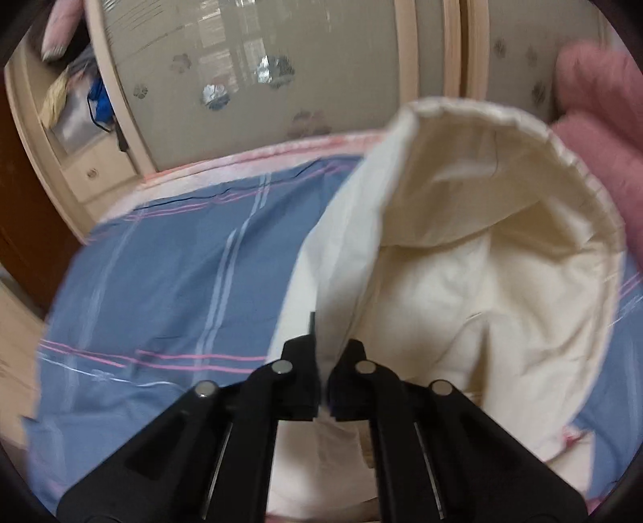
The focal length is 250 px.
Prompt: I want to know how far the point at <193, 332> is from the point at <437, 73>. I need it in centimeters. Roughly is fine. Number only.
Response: 78

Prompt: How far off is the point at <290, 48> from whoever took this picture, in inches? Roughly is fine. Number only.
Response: 17

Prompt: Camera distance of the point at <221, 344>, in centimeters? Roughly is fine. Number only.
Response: 23

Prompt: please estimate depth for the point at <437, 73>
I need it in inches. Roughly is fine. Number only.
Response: 19

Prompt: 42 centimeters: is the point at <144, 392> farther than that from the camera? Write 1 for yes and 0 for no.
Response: 0

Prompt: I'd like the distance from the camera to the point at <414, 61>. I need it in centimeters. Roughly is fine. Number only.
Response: 44

